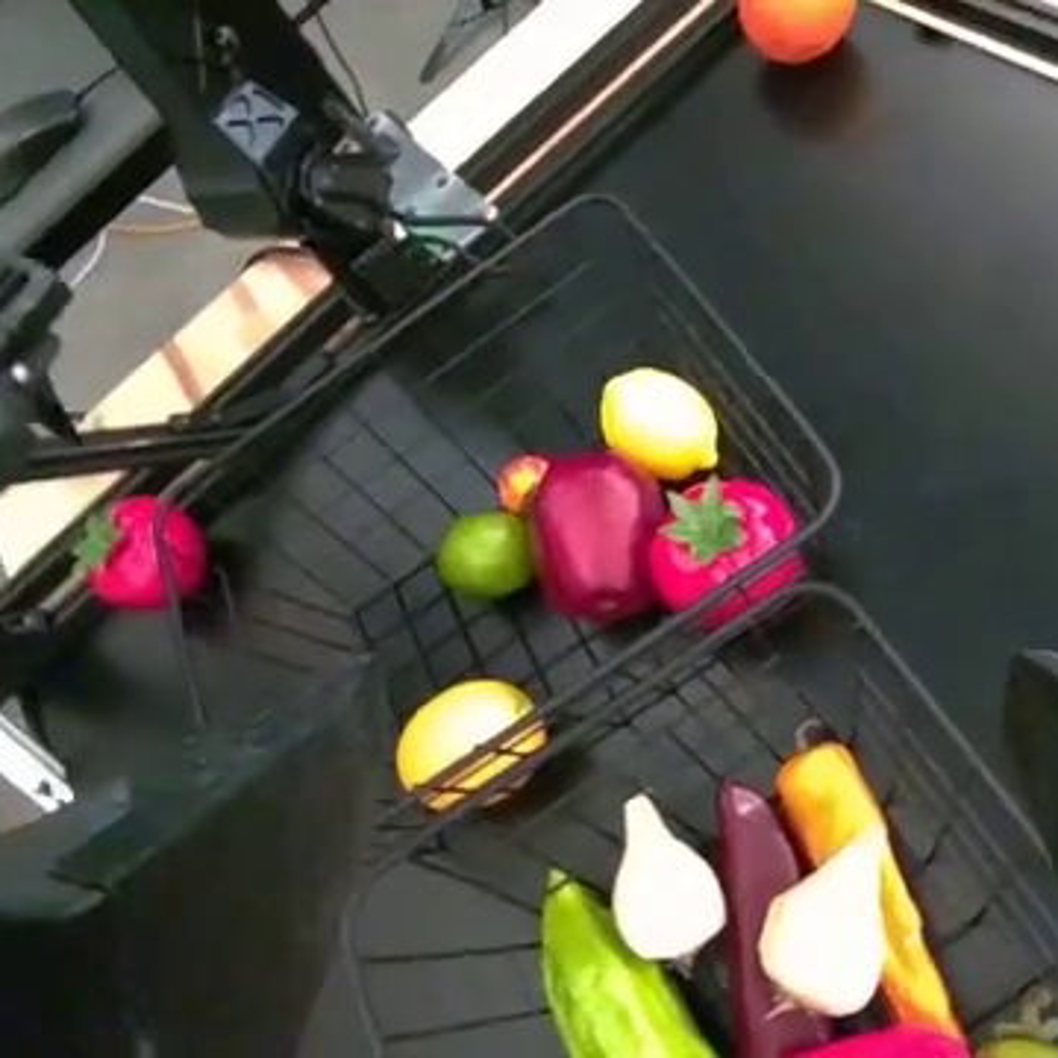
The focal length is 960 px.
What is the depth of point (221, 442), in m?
0.636
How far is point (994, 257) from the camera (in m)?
0.516
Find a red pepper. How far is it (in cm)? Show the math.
Pixel: (119, 553)
Endpoints: (88, 581), (196, 527)
Apparent size = √((196 - 88)² + (581 - 527)²) = 121 px
Physical size ≈ 7.2 cm
Distance from the camera = focal length × physical size / apparent size = 960 × 7.2 / 121 = 57.1 cm
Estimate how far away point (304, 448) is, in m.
0.658
